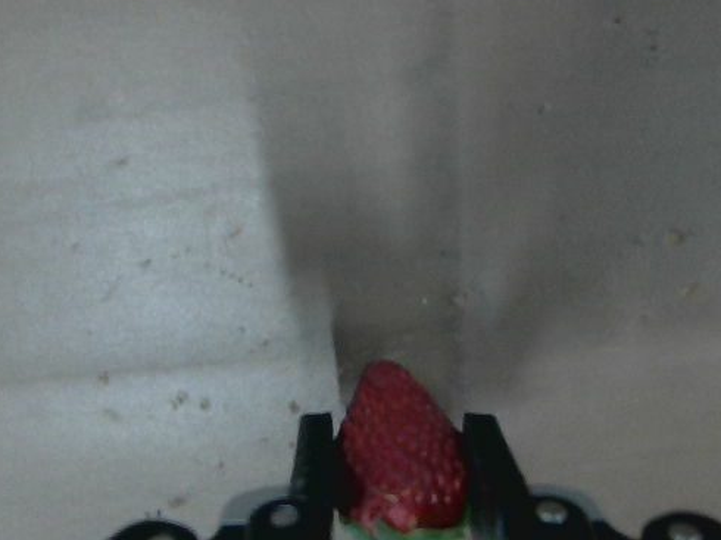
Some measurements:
The distance separating the strawberry at pixel (398, 443) from the fingertips is 23mm.
